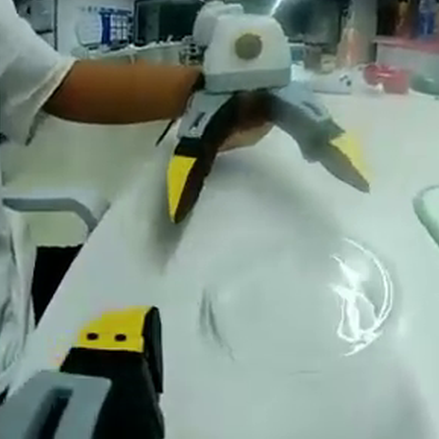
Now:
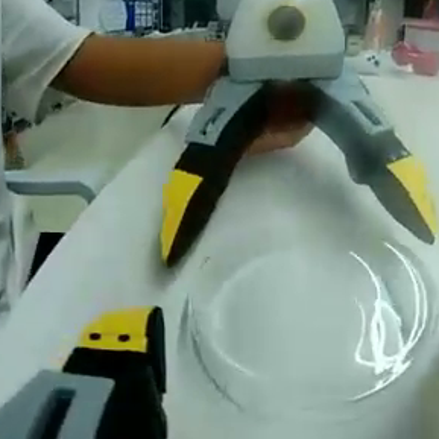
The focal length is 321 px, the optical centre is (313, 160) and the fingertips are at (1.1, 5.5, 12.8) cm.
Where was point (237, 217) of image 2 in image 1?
[219, 216]
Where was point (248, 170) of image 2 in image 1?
[224, 170]
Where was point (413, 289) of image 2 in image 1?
[382, 280]
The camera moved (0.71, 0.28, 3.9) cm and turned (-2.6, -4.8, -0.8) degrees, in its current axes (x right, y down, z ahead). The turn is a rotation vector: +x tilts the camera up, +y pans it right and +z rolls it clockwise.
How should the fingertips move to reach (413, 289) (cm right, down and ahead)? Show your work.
Same point in image 1: (382, 280)
Lens distortion: noticeable, but triangulation still works here
Corrected for the turn = (382, 280) rotated by (2.6, 4.8, 0.8) degrees = (408, 267)
Parallax in y = 267 - 289 = -22 px
Pixels from centre = 267 - 160 = 107 px
Depth = (focal length * move down - pixels from centre * move ahead) / parallax = (321 * 0.28 - 107 * 3.9) / (-22) = (89.88 - 417.3) / (-22) = -327.42 / (-22) = 14.9 cm
Right of the camera ~ 5.1 cm
Down from the camera ~ 6.6 cm
From the fingertips = (right, down, depth) - fingertips = (5.1, 6.6, 14.9) - (1.1, 5.5, 12.8) = (4.0, 1.1, 2.1) cm
Is that point where the fingertips would close? no
